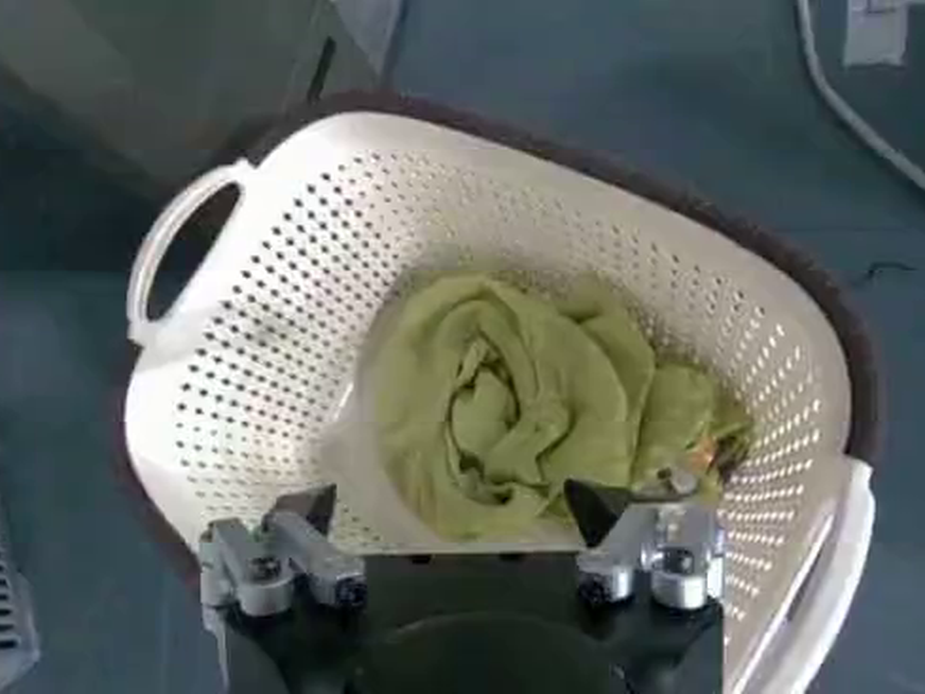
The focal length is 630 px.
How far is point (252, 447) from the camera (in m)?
0.556
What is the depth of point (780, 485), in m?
0.379
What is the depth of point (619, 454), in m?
0.475
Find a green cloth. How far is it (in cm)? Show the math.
Position in the image: (523, 382)
Edges: (378, 439), (651, 348)
Apparent span = sqrt((651 - 378)^2 + (439 - 348)^2) = 288 px
True span: about 25.7 cm
Depth = focal length * true span / apparent span = 630 * 25.7 / 288 = 56.2 cm
